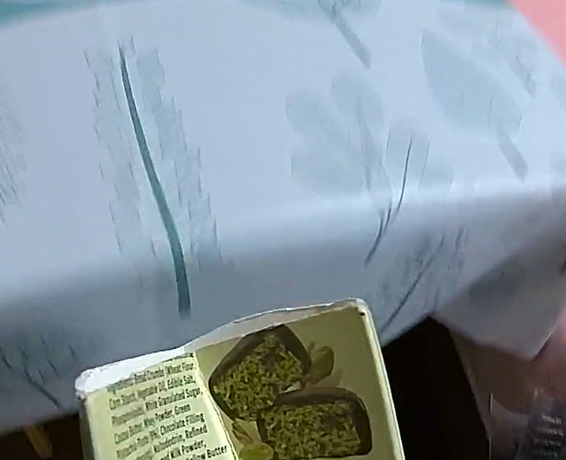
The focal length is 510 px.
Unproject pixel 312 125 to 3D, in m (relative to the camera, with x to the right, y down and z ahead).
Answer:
(0.014, -0.051, 0.241)

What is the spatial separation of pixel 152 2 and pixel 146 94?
88 millimetres

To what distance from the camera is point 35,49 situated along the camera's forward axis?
0.248 meters

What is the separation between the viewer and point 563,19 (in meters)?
0.714

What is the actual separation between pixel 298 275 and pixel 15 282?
0.411 ft

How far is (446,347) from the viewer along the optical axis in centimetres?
67.5

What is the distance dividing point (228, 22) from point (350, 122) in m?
0.098

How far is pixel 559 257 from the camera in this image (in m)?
0.342

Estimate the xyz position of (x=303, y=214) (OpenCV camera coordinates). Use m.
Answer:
(0.009, -0.006, 0.213)

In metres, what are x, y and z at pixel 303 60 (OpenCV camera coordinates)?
(0.012, -0.094, 0.268)

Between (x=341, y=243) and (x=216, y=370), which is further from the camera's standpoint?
(x=341, y=243)

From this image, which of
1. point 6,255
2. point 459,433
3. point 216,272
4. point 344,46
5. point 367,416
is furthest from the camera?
point 459,433

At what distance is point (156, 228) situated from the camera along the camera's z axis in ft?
0.645

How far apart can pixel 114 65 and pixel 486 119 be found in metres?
0.203

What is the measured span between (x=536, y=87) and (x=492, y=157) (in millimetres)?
101

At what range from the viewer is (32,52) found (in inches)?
9.70

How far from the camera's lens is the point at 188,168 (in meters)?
0.215

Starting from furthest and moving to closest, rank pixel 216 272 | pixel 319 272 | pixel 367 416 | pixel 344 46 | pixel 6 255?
pixel 344 46
pixel 319 272
pixel 216 272
pixel 6 255
pixel 367 416

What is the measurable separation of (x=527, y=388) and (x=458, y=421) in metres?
0.248

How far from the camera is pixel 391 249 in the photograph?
0.806 feet

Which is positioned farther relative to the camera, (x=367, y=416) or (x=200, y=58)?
(x=200, y=58)

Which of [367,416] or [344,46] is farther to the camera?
[344,46]

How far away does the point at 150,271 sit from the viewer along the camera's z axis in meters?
0.193
